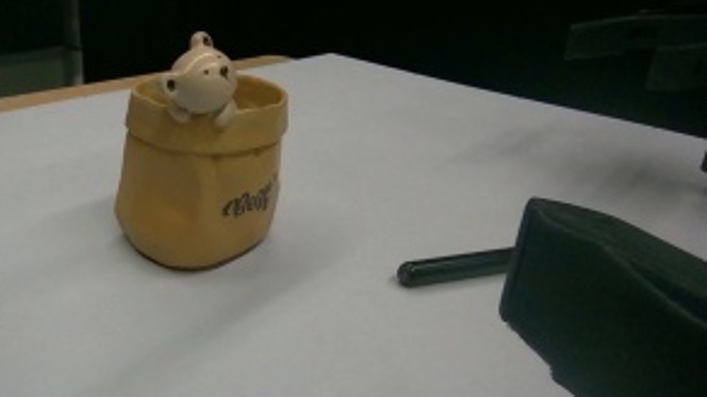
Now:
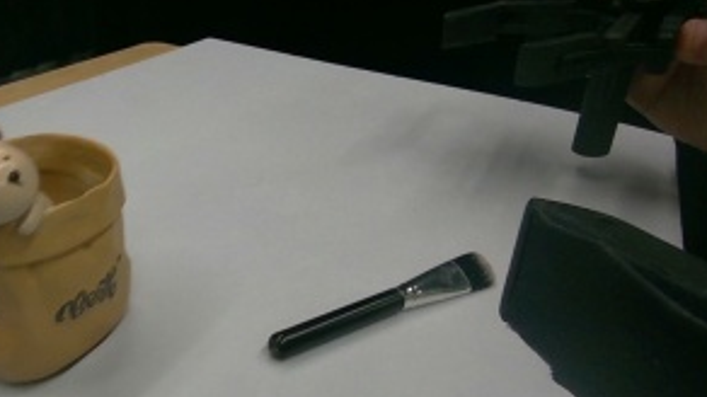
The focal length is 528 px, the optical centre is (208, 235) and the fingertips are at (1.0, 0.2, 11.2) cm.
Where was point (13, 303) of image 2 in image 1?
[194, 188]
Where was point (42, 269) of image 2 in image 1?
[222, 163]
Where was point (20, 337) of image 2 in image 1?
[191, 220]
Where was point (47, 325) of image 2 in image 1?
[214, 216]
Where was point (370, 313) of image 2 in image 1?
[488, 263]
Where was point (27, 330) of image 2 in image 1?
[199, 215]
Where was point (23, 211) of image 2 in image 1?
[221, 105]
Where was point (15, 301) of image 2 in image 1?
[197, 186]
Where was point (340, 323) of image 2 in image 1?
[464, 265]
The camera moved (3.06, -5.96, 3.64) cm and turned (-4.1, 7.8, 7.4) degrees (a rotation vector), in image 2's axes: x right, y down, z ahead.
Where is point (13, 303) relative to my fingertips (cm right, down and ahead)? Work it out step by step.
In image 1: (194, 188)
Lens distortion: small
Without the rotation = (194, 188) rotated by (4.1, -7.8, -7.4) degrees = (112, 156)
Parallax in y = 156 - 303 = -147 px
Pixels from centre = 156 - 235 = -79 px
Depth = (focal length · move down - pixels from centre · move ahead) / parallax = (528 · (-5.96) - (-79) · 3.64) / (-147) = (-3146.88 - (-287.56)) / (-147) = -2859.32 / (-147) = 19.5 cm
Right of the camera = (x - centre x) · depth / focal length = (13 - 208) · 19.5 / 528 = -7.2 cm
Down from the camera = (y - centre y) · depth / focal length = (303 - 235) · 19.5 / 528 = 2.5 cm
Offset = (right, down, depth) - fingertips = (-7.2, 2.5, 19.5) - (1.0, 0.2, 11.2) = (-8.2, 2.3, 8.3) cm
Would closing now pinch that exact spot? no
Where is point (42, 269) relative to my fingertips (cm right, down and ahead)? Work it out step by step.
In image 1: (222, 163)
Lens distortion: small
Without the rotation = (222, 163) rotated by (4.1, -7.8, -7.4) degrees = (138, 127)
Parallax in y = 127 - 269 = -142 px
Pixels from centre = 127 - 235 = -108 px
Depth = (focal length · move down - pixels from centre · move ahead) / parallax = (528 · (-5.96) - (-108) · 3.64) / (-142) = (-3146.88 - (-393.12)) / (-142) = -2753.76 / (-142) = 19.4 cm
Right of the camera = (x - centre x) · depth / focal length = (42 - 208) · 19.4 / 528 = -6.1 cm
Down from the camera = (y - centre y) · depth / focal length = (269 - 235) · 19.4 / 528 = 1.2 cm
Offset = (right, down, depth) - fingertips = (-6.1, 1.2, 19.4) - (1.0, 0.2, 11.2) = (-7.1, 1.0, 8.2) cm
Would closing now pinch that exact spot? no
